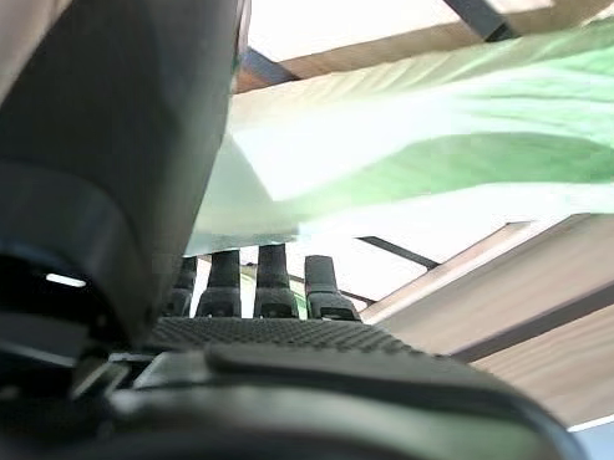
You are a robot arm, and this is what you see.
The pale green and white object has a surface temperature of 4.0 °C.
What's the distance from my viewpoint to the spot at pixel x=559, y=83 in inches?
7.3 inches.

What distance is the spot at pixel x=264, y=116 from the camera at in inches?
7.2 inches.

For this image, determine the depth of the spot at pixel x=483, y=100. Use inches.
7.3 inches.

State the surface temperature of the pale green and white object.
Its surface temperature is 4.0 °C.

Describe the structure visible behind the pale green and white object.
It is made of light wood-coloured slats or panels with dark strips.

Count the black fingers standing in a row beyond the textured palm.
There are four black fingers in the row.

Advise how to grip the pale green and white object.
Gently, without squeezing hard.

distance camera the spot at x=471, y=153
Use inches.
7.7 inches.

